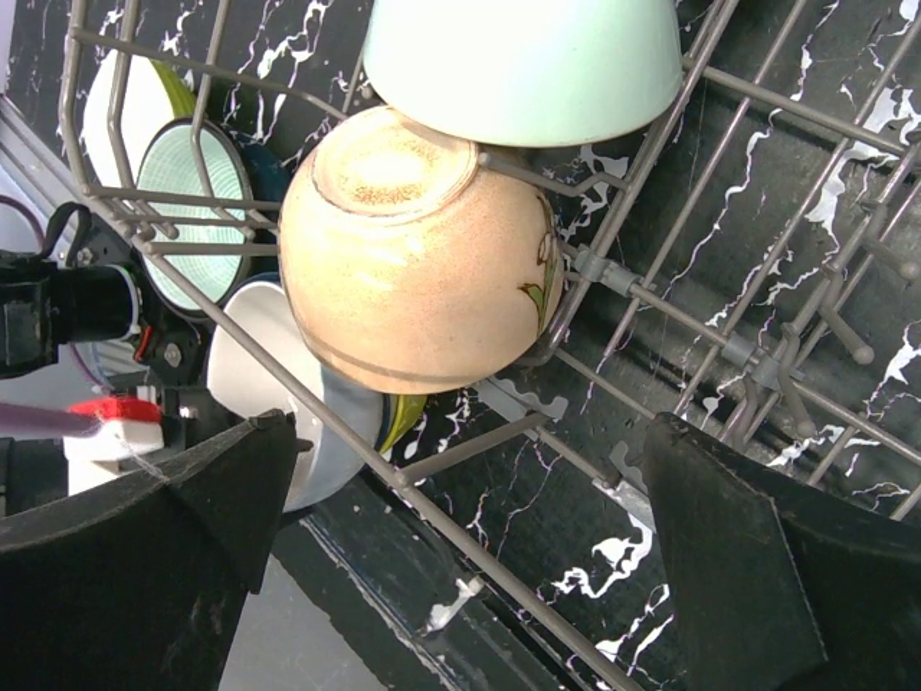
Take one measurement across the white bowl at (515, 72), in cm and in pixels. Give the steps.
Real size ≈ 11.0 cm
Edges: (366, 73), (681, 73)
Apparent size = 681 − 366 = 315 px
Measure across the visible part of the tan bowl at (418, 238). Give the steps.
Real size ≈ 10.4 cm
Edges: (285, 197), (543, 327)
Apparent size = √((543 − 285)² + (327 − 197)²) = 289 px
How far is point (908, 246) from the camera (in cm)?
24.7
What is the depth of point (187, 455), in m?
0.111
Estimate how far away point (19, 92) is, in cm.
60.5
